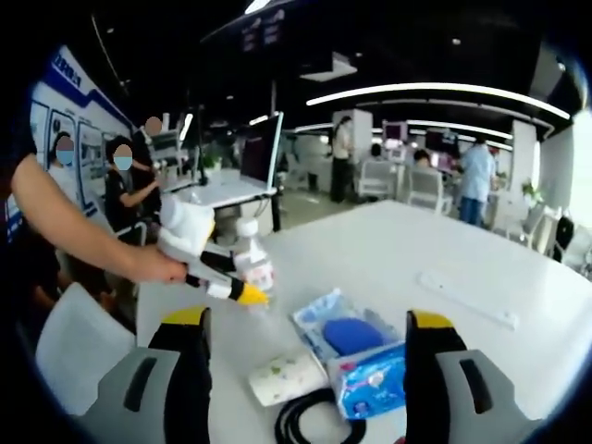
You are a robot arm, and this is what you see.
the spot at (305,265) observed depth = 47 cm.
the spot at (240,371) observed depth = 21 cm.
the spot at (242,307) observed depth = 34 cm.
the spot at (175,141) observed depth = 340 cm.
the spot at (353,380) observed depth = 16 cm.
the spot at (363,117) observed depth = 436 cm.
